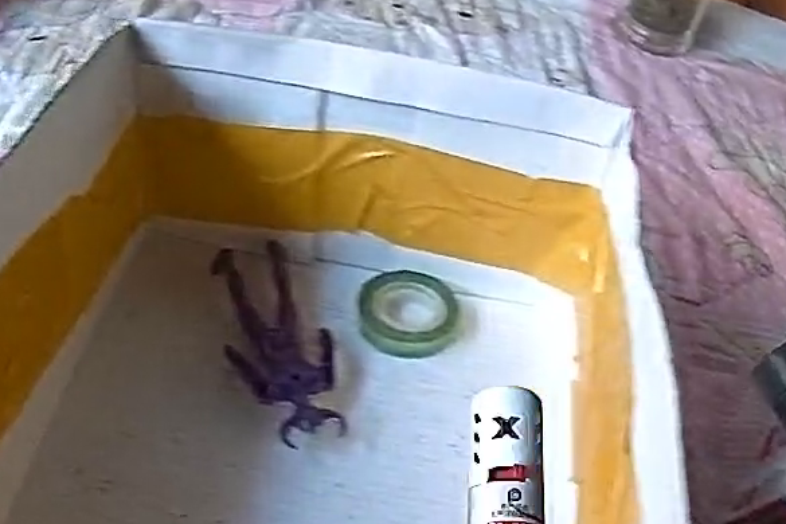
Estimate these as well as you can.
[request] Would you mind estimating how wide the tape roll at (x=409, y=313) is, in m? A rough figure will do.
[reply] 0.05
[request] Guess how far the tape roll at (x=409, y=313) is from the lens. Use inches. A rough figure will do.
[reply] 15
